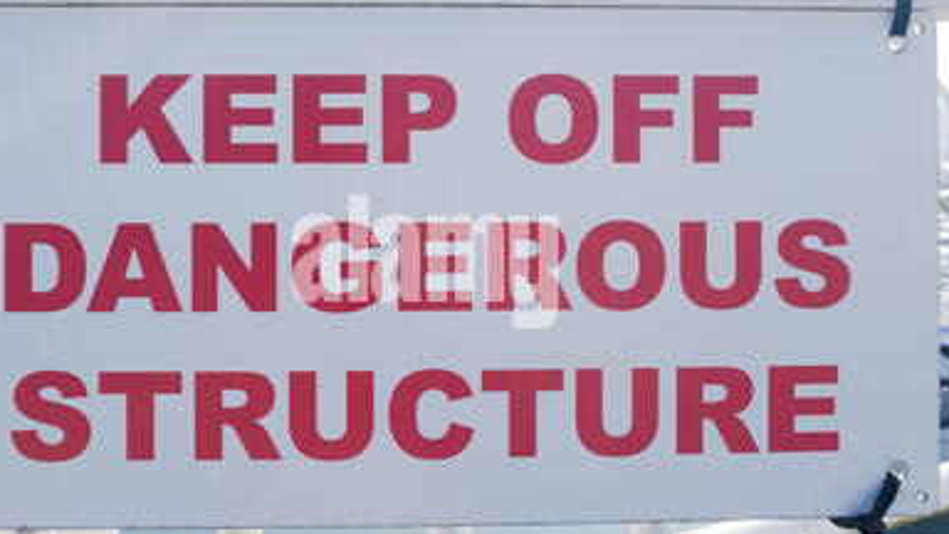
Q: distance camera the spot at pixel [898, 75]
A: 715 millimetres
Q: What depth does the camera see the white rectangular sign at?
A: 700 millimetres
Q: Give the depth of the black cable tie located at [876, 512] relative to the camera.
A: 715 millimetres
